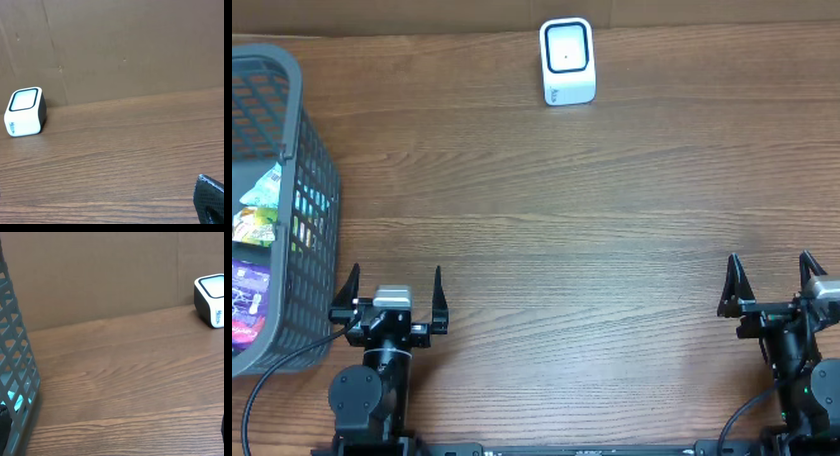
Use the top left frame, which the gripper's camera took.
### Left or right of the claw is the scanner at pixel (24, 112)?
left

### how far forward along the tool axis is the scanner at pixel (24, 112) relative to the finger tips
approximately 386 millimeters

